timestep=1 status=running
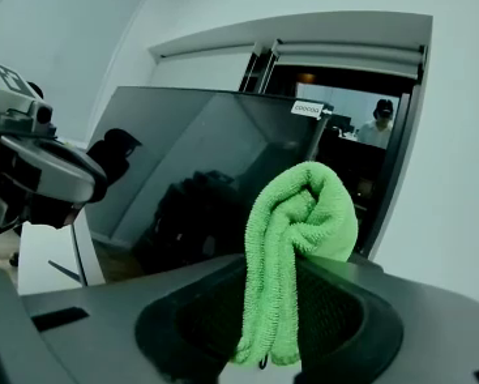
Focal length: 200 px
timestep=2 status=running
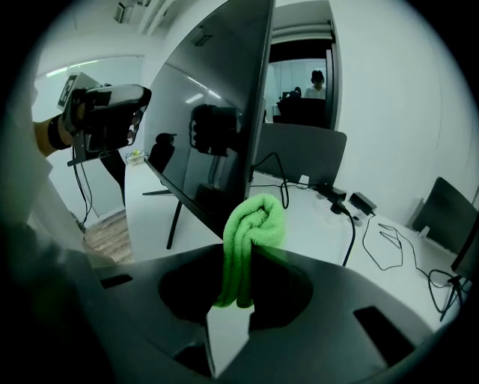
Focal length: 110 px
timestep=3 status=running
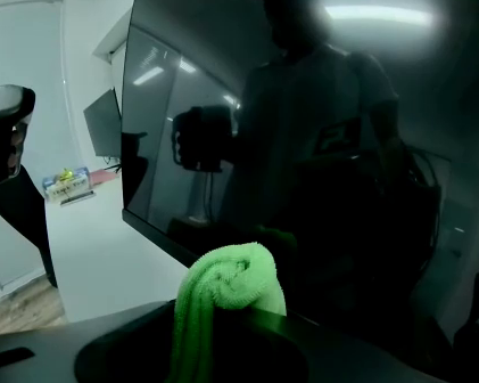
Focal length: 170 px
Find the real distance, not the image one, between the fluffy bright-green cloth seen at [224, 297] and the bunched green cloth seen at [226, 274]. 1.3cm.
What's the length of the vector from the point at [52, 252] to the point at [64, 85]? 150.1cm.
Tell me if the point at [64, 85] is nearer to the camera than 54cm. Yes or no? No.
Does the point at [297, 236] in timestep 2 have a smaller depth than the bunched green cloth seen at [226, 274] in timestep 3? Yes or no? No.
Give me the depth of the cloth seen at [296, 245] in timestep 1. 9.1cm.
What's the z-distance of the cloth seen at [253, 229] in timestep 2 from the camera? 9.5cm.
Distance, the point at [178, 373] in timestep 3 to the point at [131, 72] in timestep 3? 27.1cm.
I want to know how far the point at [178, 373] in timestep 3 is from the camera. 6.4cm.
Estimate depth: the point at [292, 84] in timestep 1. 94.6cm.
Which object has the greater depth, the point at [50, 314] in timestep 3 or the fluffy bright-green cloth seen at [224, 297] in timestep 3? The point at [50, 314] in timestep 3.
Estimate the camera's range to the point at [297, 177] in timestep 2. 46.4cm.
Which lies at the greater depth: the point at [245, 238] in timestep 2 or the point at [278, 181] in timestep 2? The point at [278, 181] in timestep 2.
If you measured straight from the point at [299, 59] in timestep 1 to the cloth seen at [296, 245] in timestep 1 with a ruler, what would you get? 102.1cm.
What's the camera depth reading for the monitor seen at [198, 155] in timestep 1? 17.6cm.
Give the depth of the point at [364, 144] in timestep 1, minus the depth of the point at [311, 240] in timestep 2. 53.1cm.
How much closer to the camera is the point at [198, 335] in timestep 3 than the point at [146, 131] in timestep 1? 18.6cm.
